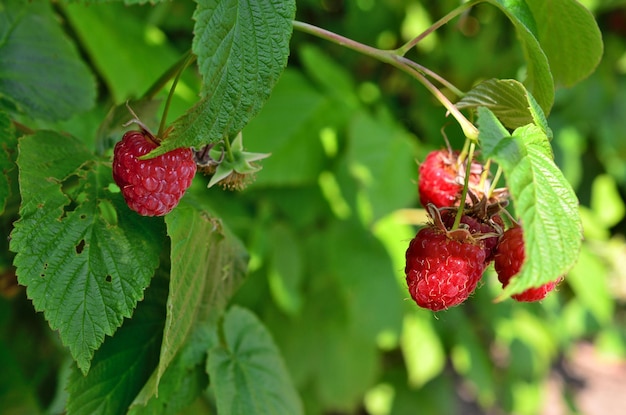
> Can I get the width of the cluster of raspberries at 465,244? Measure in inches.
1.3 in
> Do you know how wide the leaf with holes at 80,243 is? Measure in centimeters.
3.5 cm
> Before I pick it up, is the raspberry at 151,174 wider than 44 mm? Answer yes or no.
no
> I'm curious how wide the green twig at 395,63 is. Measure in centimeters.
0.3 cm
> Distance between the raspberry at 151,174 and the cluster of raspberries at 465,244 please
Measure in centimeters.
7.4 cm
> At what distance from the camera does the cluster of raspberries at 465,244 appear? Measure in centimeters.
25.4 cm
